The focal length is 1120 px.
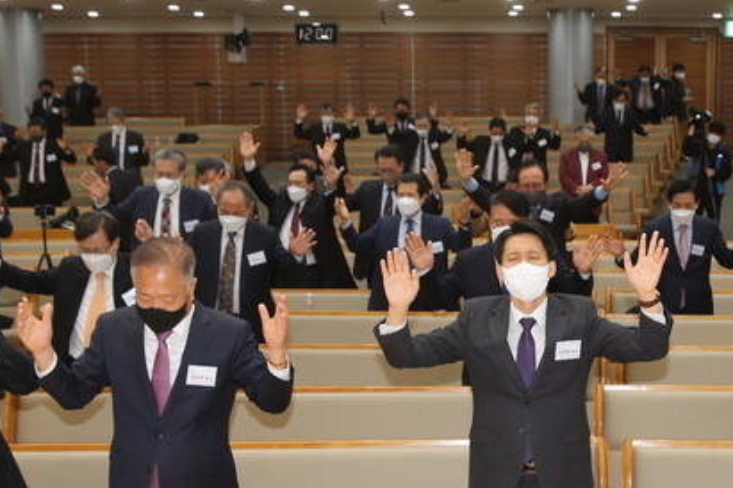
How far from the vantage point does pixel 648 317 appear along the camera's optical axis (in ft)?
11.3

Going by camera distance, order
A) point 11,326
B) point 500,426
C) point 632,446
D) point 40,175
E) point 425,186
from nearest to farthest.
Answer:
point 500,426 → point 632,446 → point 425,186 → point 11,326 → point 40,175

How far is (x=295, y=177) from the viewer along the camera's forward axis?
7119 mm

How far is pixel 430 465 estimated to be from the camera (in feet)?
14.7

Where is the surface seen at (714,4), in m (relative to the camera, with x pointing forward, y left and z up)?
(19.12, -6.05, 4.21)

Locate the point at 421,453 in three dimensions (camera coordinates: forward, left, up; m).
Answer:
(4.48, -0.22, -0.84)

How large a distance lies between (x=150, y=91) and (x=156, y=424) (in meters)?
20.5

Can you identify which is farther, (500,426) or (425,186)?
(425,186)

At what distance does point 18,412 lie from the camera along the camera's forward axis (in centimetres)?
546

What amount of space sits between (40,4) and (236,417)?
16.3m

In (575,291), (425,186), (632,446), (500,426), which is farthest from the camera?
(425,186)

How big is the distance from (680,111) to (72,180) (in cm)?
863

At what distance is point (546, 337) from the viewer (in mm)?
3502

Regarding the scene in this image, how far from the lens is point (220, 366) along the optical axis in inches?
142

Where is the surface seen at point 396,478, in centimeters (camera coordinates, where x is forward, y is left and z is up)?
(450, -12, -94)

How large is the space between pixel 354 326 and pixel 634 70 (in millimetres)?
16732

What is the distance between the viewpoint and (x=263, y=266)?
6.30 metres

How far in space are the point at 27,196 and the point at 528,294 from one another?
32.0 ft

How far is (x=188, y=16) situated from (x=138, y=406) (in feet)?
64.4

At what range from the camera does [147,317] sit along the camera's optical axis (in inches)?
143

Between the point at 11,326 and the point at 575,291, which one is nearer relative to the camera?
the point at 575,291

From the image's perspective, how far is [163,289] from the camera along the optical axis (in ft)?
11.7

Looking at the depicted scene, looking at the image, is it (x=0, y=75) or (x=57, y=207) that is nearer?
(x=57, y=207)
